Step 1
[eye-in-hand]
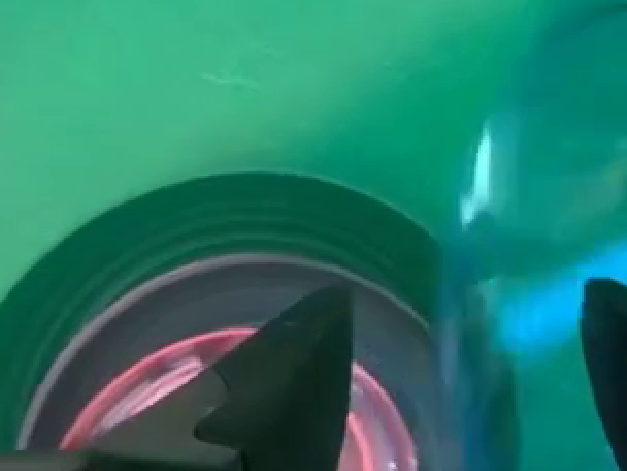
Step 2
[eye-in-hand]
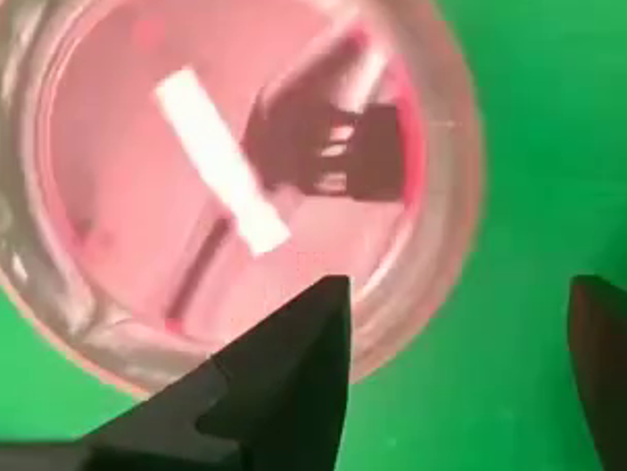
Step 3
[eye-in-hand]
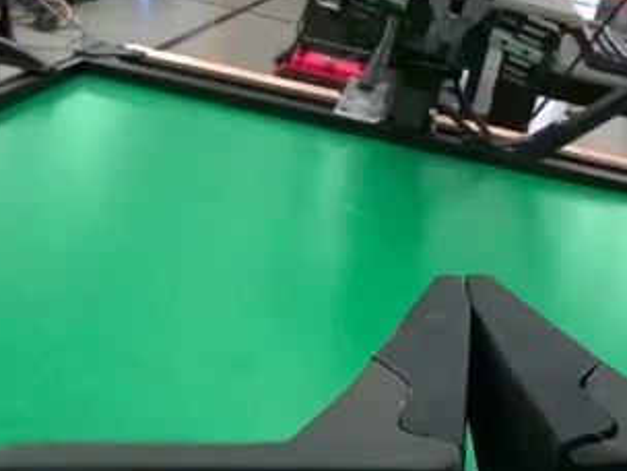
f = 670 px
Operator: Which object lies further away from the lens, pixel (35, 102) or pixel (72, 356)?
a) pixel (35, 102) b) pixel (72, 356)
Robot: a
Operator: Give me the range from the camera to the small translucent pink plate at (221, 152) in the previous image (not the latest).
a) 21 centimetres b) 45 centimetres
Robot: a
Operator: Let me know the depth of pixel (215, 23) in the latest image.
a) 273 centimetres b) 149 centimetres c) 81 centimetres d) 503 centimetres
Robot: d
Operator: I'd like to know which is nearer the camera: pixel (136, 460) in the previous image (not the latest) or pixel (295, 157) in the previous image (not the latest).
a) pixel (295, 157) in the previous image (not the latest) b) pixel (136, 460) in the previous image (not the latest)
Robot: b
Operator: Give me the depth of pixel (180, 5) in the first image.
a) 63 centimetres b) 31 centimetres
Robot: b
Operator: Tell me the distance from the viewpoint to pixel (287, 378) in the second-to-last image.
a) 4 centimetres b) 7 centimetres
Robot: b
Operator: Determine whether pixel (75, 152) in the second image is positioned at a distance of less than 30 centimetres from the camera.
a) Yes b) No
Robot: a
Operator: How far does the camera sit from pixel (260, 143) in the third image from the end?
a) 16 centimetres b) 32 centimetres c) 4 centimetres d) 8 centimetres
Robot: b
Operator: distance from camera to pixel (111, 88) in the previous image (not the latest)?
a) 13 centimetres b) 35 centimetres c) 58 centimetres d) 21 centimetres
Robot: d
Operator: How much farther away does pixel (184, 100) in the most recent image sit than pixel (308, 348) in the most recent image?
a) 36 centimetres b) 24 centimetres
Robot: a
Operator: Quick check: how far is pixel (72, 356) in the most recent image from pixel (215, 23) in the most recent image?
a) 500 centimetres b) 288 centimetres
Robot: a
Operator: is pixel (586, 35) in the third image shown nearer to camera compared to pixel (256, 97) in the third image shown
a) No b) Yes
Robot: a
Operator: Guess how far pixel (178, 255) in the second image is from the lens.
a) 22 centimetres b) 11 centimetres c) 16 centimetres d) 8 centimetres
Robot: a
